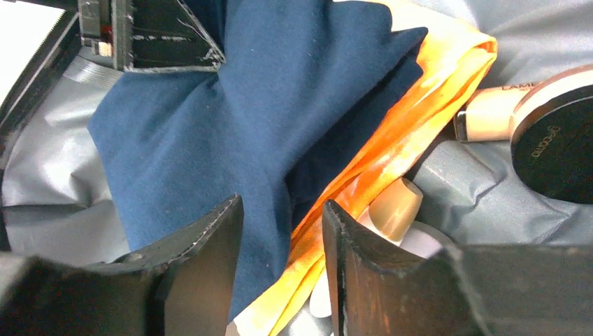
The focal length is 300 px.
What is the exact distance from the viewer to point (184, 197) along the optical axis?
0.187 meters

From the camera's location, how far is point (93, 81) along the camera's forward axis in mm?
281

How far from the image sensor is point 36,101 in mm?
270

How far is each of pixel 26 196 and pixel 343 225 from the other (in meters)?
0.317

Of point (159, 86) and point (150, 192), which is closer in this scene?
point (150, 192)

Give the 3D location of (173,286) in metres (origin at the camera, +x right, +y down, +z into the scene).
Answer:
(-0.027, 0.027, 0.066)

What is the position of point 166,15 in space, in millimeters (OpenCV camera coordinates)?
(-85, -102, 201)

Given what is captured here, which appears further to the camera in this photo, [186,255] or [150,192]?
[150,192]

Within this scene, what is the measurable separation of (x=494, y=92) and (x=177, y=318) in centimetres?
19.1

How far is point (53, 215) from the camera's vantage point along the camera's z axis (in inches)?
11.05

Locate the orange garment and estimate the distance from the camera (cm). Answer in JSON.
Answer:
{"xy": [413, 119], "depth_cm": 17.5}

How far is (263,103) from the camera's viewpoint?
176mm

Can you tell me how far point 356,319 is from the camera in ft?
0.219

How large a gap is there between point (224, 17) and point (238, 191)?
13.0 centimetres

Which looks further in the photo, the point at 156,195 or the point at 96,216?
the point at 96,216

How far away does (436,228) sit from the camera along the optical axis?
177mm

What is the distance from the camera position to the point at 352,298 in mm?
71

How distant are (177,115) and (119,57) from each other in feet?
0.165
